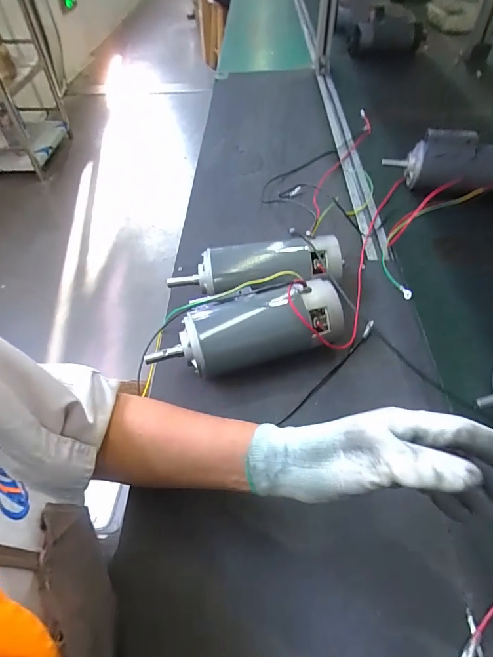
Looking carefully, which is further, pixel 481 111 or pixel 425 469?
pixel 481 111

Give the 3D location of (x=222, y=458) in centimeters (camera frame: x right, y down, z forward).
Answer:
(-1.9, 10.1, 29.6)

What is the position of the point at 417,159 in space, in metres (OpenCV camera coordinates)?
(0.308, -0.303, 0.683)

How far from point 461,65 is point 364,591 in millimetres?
1418

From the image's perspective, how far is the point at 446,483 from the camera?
0.786 ft

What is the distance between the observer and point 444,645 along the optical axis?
0.299m

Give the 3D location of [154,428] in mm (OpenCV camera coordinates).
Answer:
(-78, 84, 320)

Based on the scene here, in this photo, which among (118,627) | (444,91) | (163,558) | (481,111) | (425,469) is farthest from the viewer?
(444,91)

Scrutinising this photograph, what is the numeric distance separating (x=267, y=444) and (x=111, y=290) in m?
1.713

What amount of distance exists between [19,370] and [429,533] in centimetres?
36.1

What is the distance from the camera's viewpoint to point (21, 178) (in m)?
2.365

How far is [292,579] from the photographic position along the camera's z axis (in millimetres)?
331

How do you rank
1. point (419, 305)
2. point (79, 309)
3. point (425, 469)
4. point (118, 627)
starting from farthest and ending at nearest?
point (79, 309), point (419, 305), point (118, 627), point (425, 469)

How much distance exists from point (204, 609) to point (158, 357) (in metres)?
0.246

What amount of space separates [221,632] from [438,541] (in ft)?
0.662

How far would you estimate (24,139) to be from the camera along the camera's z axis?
2201mm

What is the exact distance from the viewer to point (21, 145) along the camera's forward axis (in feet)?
7.277

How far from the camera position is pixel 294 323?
45.0 centimetres

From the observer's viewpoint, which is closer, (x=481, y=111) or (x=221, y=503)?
(x=221, y=503)

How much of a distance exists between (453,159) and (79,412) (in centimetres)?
72.4

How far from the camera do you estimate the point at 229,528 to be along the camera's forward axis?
0.355 m

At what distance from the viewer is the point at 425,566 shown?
0.329 meters
